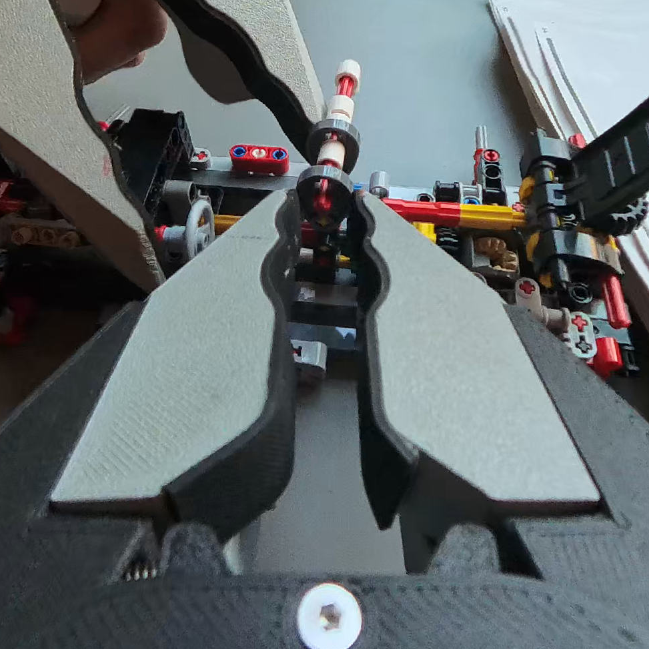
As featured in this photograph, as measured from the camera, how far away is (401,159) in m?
0.228

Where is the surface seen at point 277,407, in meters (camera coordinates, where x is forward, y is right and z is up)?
(0.078, -0.007, -0.011)

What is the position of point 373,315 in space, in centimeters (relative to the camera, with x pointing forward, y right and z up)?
(9.4, 0.9, 0.3)

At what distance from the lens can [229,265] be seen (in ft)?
0.342

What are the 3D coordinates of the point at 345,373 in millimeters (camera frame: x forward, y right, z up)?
(186, 7, -14)

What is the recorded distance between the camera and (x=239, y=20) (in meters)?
0.142

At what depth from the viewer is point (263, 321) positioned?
0.091 meters

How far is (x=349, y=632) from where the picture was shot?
2.17 inches

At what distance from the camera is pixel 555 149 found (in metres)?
0.154

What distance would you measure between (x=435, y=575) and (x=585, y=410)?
0.033 metres

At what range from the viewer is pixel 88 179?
13.1cm

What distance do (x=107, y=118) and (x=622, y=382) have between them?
9.45 inches

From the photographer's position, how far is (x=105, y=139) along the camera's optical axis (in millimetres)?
135

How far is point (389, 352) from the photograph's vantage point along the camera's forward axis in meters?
0.086
